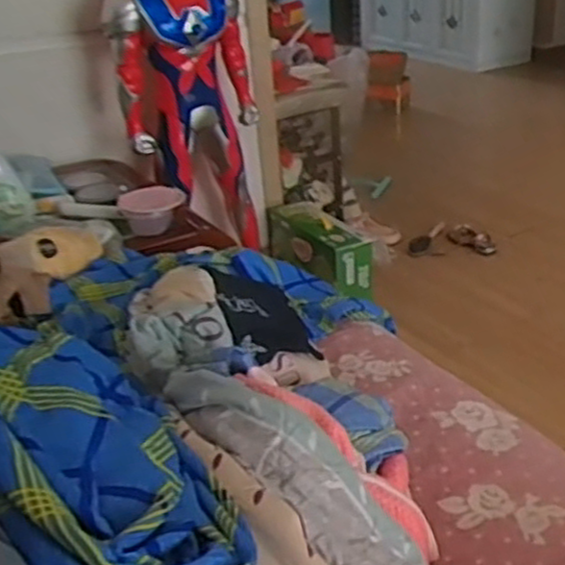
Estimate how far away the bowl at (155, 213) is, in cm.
147.4
